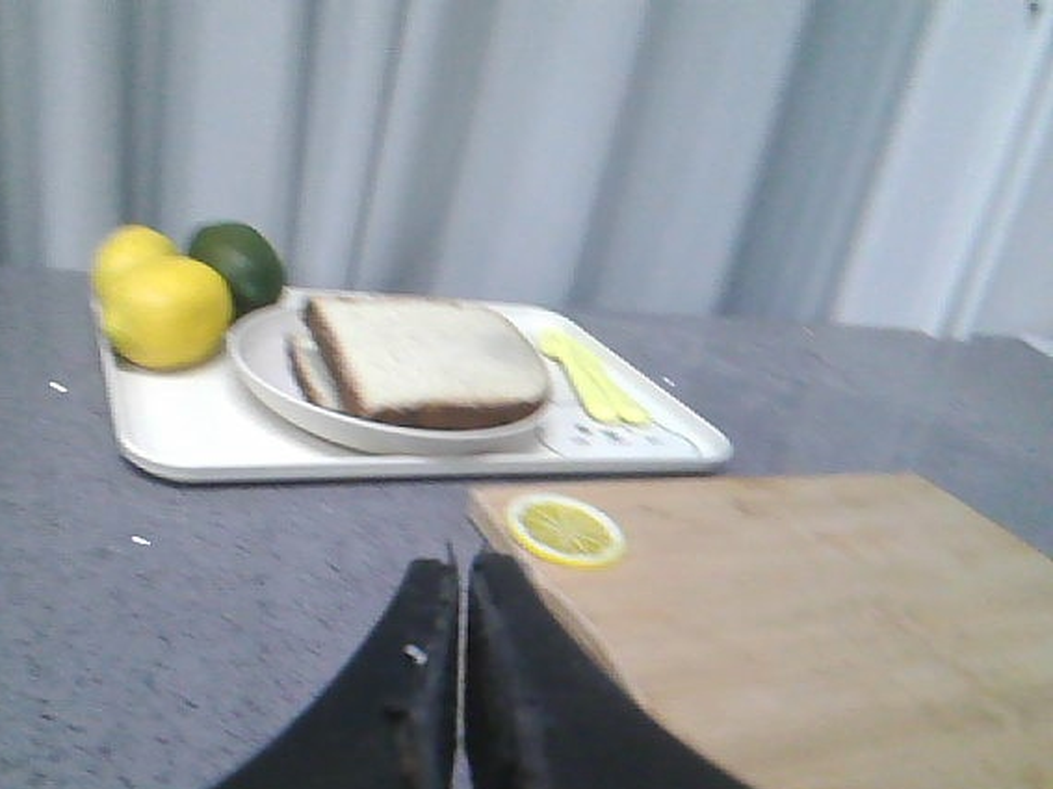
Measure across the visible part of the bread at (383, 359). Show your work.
True size ≈ 15.9 cm
Edges: (291, 353), (547, 371)
Size in the image = √((547 - 291)² + (371 - 353)²) = 257 px
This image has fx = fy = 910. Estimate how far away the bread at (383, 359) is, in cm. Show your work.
Distance = focal length · true size / size in the image = 910 · 15.9 / 257 = 56.3 cm
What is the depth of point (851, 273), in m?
0.996
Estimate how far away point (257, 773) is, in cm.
6.9
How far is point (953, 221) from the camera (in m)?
1.000
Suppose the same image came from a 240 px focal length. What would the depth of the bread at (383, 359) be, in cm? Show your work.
Distance = focal length · true size / size in the image = 240 · 15.9 / 257 = 14.8 cm
